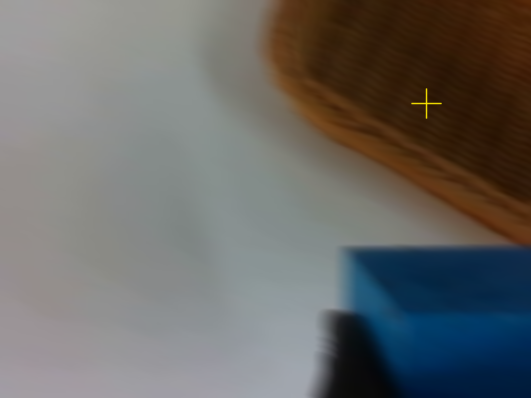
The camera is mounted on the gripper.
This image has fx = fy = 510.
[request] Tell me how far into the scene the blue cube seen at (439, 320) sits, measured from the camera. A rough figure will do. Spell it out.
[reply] eighty-three millimetres
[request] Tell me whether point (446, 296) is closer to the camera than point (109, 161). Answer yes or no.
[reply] yes
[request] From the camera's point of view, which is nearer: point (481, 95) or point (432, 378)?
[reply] point (432, 378)
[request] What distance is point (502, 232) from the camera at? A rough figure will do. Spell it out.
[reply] three hundred seventeen millimetres
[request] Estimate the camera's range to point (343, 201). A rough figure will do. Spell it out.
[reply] three hundred six millimetres
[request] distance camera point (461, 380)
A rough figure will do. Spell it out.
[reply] eighty-five millimetres
